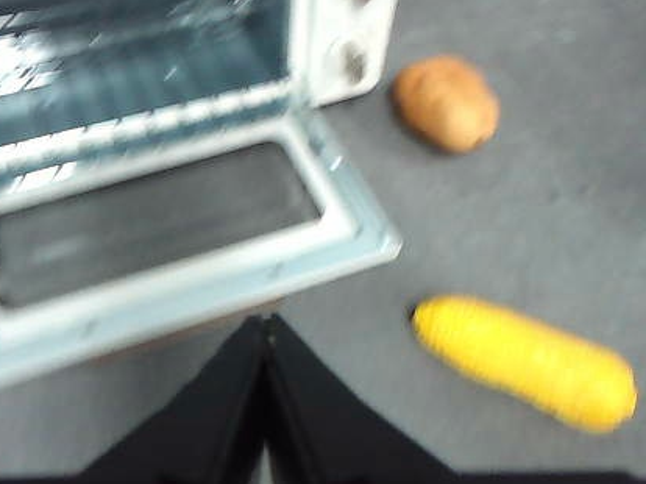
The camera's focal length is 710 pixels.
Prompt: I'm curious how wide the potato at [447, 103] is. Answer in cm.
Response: roughly 6.7 cm

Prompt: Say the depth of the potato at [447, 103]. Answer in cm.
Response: roughly 52.8 cm

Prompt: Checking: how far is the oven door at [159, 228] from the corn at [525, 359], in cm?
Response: roughly 26.3 cm

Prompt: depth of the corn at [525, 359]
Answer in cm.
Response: roughly 43.1 cm

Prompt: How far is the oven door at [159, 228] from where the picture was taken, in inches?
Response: roughly 20.6 in

